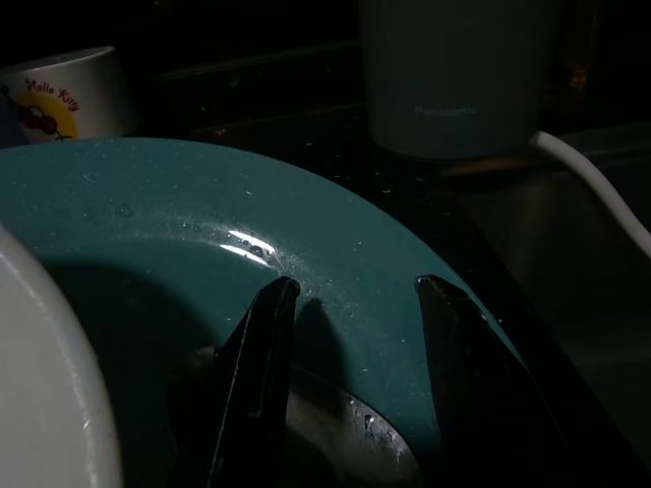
The z-distance from the camera to the white printed mug at (61, 97) is 269 mm.
The z-distance from the camera to the spot at (388, 17) is 228 mm.
The z-distance from the camera to the spot at (432, 346) is 97 mm.
The z-distance from the camera to the spot at (357, 359) is 112 mm.
The z-distance from the camera to the spot at (465, 114) is 241 mm.
The z-distance from the camera to the spot at (603, 143) is 300 mm.
